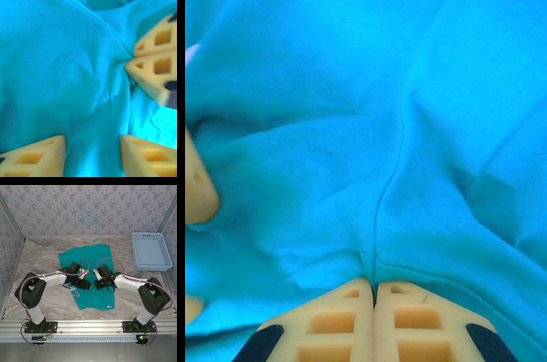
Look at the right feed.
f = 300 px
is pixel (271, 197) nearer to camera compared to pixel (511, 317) no
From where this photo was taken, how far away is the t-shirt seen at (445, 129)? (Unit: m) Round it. 0.10
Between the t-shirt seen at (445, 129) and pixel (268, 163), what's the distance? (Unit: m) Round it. 0.06
